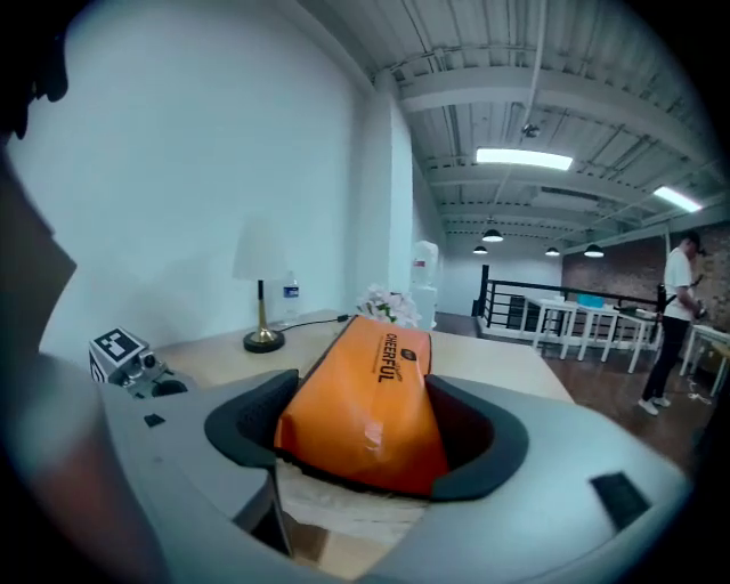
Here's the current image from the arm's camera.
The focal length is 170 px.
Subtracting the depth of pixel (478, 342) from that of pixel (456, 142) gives 1.15 m.
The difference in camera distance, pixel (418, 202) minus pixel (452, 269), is -2.29 m.
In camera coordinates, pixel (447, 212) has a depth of 3.68 m.
